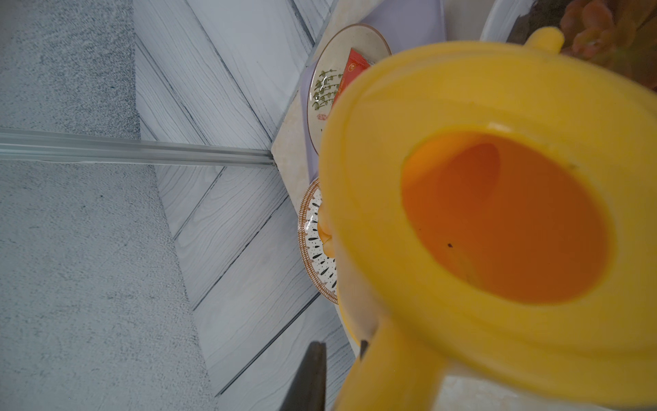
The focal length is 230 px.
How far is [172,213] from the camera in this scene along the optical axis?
1.419 feet

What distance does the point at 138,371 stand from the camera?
0.31 metres

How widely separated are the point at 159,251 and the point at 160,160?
0.593 ft

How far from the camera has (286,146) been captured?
1.648 ft

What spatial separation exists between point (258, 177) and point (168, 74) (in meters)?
0.24

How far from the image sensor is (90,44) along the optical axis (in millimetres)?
312

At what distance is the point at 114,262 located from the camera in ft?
1.16

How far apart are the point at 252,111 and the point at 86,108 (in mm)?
258

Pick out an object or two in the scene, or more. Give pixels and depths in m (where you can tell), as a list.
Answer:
- succulent (612,32)
- plate (330,85): 0.363 m
- yellow watering can (498,213)

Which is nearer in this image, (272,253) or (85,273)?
(85,273)

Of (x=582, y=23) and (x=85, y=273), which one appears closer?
(x=582, y=23)

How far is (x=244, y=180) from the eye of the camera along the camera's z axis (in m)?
0.54

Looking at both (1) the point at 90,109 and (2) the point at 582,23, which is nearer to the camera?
(2) the point at 582,23

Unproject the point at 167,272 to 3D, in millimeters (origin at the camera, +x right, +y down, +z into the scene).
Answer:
(-283, 85, 384)

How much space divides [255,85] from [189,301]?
0.39 metres

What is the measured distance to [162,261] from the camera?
1.271 ft

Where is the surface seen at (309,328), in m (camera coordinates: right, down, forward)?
(-0.052, 0.205, 0.454)

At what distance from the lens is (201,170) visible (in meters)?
0.50
